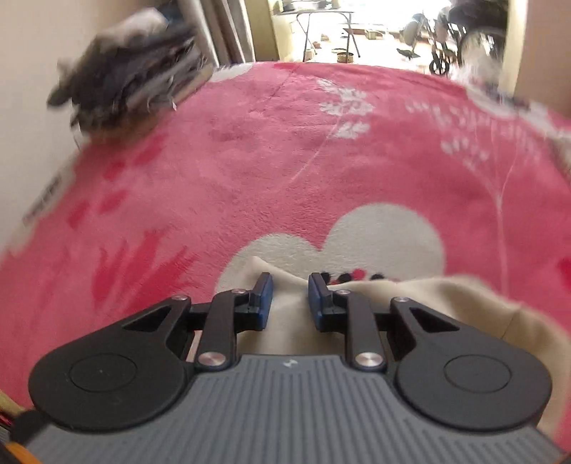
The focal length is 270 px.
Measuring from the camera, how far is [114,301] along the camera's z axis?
0.209 meters

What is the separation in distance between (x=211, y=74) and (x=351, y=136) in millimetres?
396

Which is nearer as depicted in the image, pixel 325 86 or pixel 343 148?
pixel 343 148

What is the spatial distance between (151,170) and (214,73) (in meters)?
0.329

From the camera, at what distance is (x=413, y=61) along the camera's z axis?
163.1 cm

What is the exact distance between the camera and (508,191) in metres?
0.222

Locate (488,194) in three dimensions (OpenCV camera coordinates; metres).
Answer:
(0.208, -0.029, 0.224)

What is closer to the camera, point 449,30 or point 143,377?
point 143,377

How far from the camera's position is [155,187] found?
1.012 feet

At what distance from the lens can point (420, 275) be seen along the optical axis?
187mm

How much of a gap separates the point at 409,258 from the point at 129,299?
251 millimetres

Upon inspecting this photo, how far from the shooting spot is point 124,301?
8.21 inches

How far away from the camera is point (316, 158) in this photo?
0.289 metres

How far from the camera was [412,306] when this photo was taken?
0.259 ft

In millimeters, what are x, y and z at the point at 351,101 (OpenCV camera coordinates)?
(88, -176, 354)

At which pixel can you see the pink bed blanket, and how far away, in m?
(286,150), 0.306 m

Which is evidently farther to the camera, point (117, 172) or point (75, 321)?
point (117, 172)

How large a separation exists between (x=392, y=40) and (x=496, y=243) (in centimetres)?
290.2

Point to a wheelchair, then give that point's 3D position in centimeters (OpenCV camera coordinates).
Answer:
(460,39), at (113.9, -122.7, 119.4)
